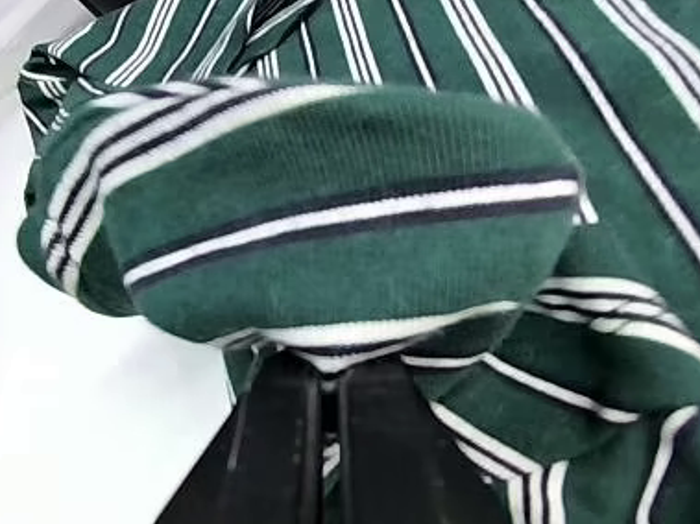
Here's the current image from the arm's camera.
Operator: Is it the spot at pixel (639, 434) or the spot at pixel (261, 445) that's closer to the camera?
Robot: The spot at pixel (261, 445).
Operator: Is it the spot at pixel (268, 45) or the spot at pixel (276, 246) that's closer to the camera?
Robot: The spot at pixel (276, 246).
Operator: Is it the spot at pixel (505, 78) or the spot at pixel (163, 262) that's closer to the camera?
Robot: The spot at pixel (163, 262).
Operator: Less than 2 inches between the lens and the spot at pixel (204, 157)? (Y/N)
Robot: N.
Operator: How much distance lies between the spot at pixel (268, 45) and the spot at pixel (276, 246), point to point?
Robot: 6.9 inches.
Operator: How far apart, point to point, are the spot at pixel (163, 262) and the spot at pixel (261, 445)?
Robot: 1.4 inches.
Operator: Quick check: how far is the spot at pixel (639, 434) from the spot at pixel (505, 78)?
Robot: 4.3 inches.
